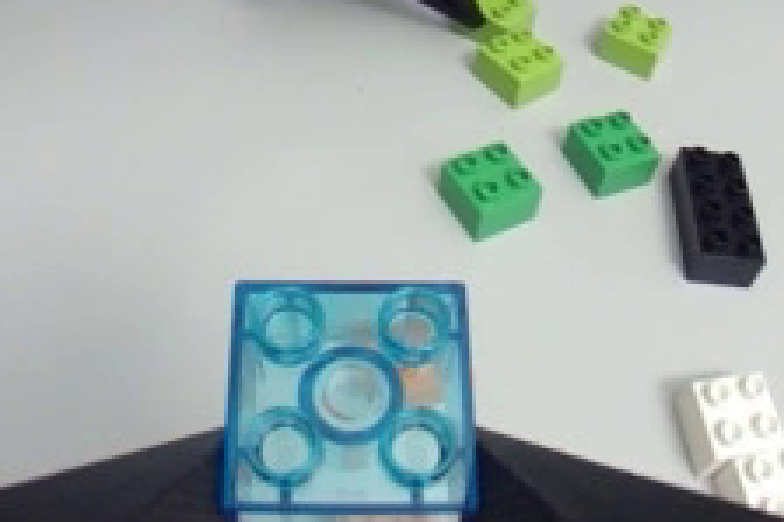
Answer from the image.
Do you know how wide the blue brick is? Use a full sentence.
The breadth of the blue brick is about 3.3 cm.

